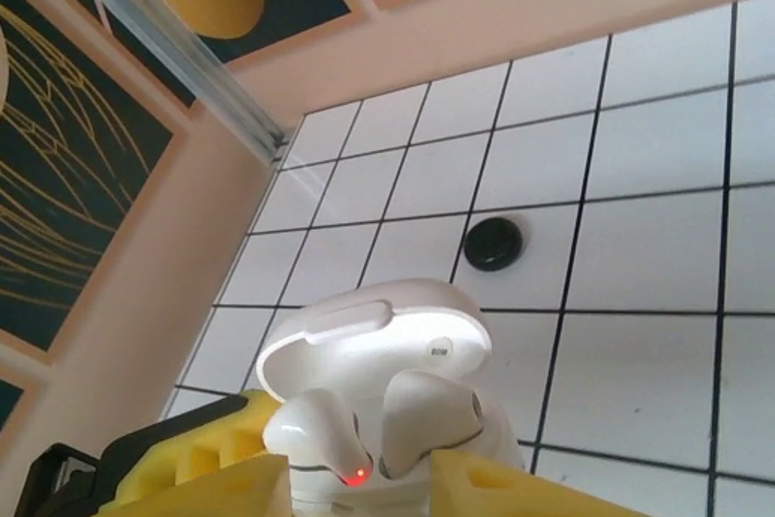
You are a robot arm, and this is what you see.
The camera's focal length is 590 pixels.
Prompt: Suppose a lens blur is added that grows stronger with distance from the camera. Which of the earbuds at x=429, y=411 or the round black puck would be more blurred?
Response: the round black puck

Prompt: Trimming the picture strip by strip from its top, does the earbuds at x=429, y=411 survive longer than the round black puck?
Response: yes

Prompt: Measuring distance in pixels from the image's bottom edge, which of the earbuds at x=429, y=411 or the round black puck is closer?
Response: the earbuds

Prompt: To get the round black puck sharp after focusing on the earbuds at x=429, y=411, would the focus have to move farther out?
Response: yes

